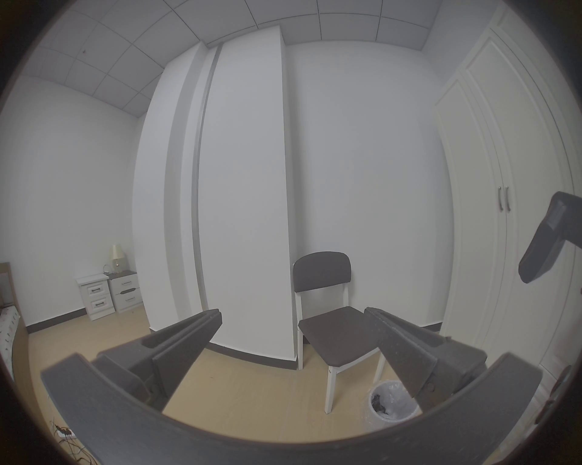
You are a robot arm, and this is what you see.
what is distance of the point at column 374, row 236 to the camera 1000 millimetres
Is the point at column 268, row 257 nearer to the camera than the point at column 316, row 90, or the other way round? The point at column 268, row 257
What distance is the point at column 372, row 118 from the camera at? 939 millimetres
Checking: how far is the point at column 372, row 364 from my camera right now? 793 millimetres
